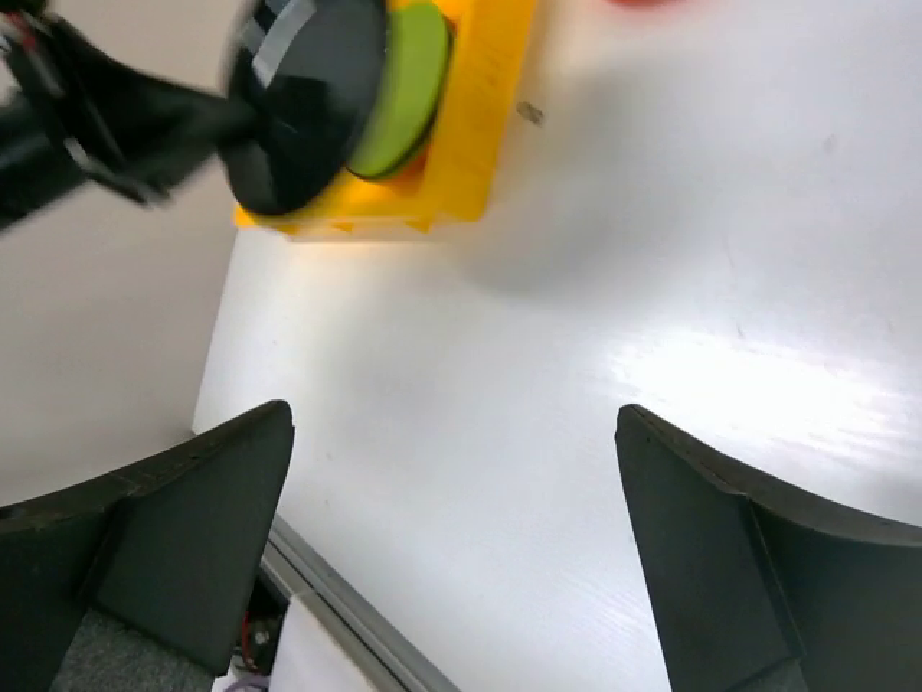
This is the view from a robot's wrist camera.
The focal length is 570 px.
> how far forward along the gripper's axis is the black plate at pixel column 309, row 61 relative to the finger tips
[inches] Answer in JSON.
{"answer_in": 9.6}
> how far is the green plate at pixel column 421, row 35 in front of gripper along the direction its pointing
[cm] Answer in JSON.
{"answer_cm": 38.2}
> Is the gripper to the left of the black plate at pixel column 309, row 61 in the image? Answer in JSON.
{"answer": false}
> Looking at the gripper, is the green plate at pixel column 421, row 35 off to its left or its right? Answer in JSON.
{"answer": "left"}
